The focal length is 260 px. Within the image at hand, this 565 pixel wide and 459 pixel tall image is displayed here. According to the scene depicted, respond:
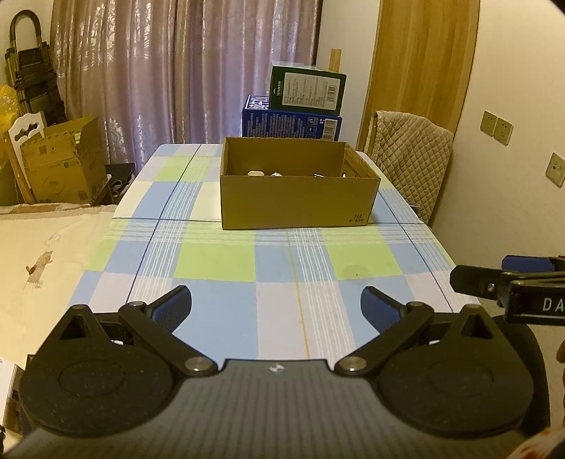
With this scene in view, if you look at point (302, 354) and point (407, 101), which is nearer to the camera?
point (302, 354)

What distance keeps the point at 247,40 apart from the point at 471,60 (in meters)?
1.25

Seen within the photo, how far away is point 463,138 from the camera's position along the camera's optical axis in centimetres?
91.8

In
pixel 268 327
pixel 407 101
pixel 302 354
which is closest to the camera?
pixel 302 354

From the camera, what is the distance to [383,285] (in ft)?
1.50

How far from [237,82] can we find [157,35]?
62.9 centimetres

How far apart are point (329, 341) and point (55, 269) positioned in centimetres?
93.8

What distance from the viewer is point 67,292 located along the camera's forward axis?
63.3 centimetres

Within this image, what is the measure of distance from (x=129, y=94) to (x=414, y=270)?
5.994 ft

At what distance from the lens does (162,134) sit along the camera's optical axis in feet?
5.33

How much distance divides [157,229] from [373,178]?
18.71 inches

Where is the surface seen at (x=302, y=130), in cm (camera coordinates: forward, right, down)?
(71.1, 7.5, -26.4)

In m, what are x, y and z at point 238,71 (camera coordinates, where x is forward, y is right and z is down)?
(1.435, -0.232, -0.947)

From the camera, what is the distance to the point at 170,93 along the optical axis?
4.732 feet

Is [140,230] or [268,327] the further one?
[140,230]

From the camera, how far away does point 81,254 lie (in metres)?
0.78

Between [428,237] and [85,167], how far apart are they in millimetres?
1409

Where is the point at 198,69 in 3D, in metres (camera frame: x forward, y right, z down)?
(1.376, -0.477, -0.958)

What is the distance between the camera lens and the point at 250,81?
1.48 m

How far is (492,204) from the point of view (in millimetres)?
787

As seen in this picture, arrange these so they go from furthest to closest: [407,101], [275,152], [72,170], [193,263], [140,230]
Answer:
1. [72,170]
2. [407,101]
3. [275,152]
4. [140,230]
5. [193,263]

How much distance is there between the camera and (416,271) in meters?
0.49

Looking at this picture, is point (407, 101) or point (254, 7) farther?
point (254, 7)
